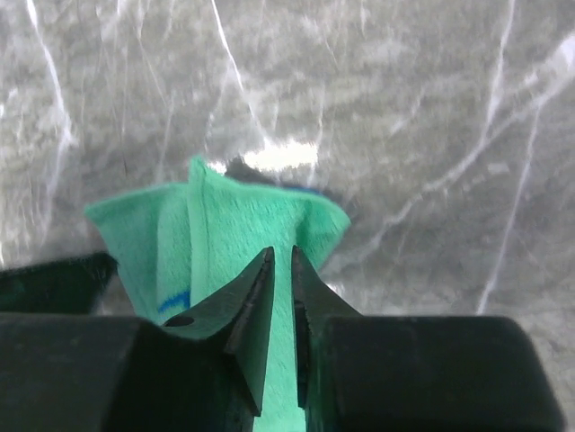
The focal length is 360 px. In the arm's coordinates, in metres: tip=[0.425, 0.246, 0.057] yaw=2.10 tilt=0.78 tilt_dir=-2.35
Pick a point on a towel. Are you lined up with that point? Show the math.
Towel: at (181, 238)
Spot straight below the gripper: (301, 242)
Gap right in the picture ~ -0.066 m
Gap up in the picture ~ -0.001 m
Picture right, in the arm's axes = (cos(yaw), sin(yaw)) = (cos(2.10), sin(2.10)) = (-0.505, 0.863)
Picture up, in the arm's axes = (-sin(yaw), cos(yaw)) = (-0.863, -0.505)
Move = gap right * picture right + gap up * picture up = -0.066 * (-0.505, 0.863) + (-0.001) * (-0.863, -0.505) = (0.034, -0.056) m
Target = tip + move = (0.425, 0.246) + (0.034, -0.056) = (0.459, 0.190) m
Length of the move = sqrt(0.034**2 + (-0.056)**2) = 0.066 m
Lined up (within 0.02 m)? 0.066 >= 0.02, so no
